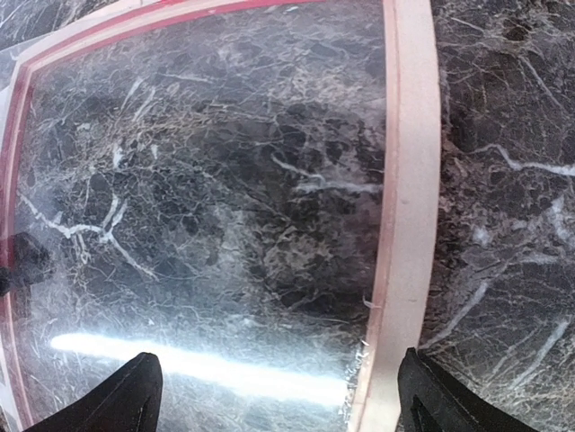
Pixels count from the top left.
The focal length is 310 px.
Less than 3.1 inches from the camera: is that where the surface at column 380, row 314 is? Yes or no?

no

Can you tell me which is farther away, the surface at column 162, row 262 or the surface at column 363, row 299?

My answer is the surface at column 162, row 262.

What's the depth to the surface at column 98, row 28?

It's about 7 inches away.

nearer the camera? the surface at column 200, row 254 or the surface at column 54, row 268

The surface at column 200, row 254 is closest.

I need to know if the surface at column 230, row 364 is closer than 4 inches to the camera. Yes or no?

no

I'd like to know the distance between the surface at column 363, row 299 and the surface at column 230, row 364.

Approximately 3 inches.

